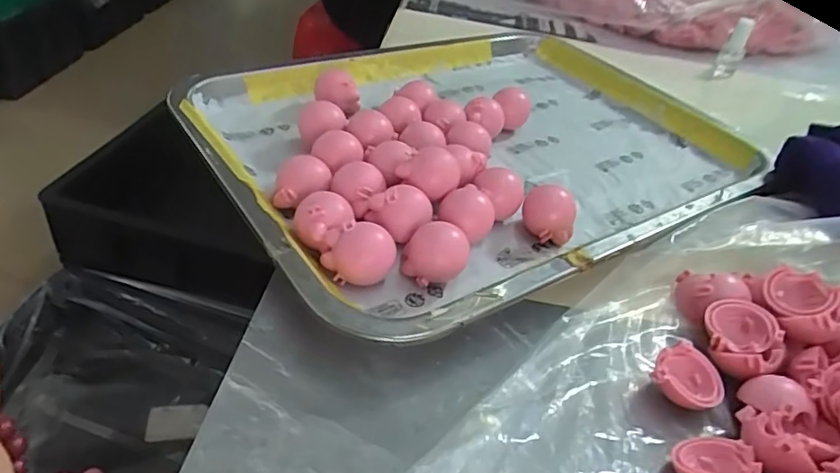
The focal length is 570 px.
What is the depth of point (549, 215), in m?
0.31
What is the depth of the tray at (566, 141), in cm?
38.8
